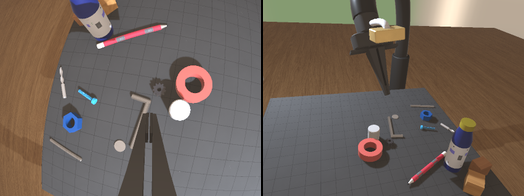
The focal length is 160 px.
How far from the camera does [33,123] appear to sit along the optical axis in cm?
122.7

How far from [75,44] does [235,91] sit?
12.83 inches

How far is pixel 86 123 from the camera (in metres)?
0.275

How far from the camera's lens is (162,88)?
0.245 meters

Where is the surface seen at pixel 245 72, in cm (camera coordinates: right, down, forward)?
(21.0, -4.8, 22.7)

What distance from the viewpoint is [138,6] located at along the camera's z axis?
28.6cm

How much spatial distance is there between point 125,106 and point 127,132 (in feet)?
0.140

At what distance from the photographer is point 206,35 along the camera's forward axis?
25.0cm

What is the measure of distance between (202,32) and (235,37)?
7.1 cm

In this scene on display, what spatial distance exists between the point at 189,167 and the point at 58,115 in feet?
0.865

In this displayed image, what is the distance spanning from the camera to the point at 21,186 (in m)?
1.203

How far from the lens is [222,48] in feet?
0.792

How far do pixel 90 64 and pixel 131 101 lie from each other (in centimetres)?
11.0

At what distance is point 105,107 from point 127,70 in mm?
76

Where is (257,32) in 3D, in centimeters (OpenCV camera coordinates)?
(26.0, -14.0, 22.8)

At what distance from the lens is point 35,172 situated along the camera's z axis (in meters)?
1.173

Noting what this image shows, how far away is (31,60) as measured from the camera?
132.7 cm

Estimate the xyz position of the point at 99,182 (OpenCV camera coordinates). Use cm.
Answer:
(-6.2, 15.5, 25.7)
